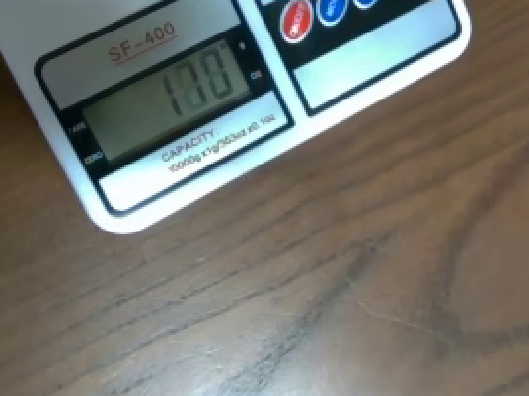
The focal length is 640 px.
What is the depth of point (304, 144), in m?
0.233
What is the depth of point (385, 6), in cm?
22.4
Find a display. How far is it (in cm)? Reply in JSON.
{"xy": [156, 107], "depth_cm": 20.4}
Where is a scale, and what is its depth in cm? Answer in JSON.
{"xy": [210, 28], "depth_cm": 20.7}
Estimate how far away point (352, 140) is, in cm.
23.7
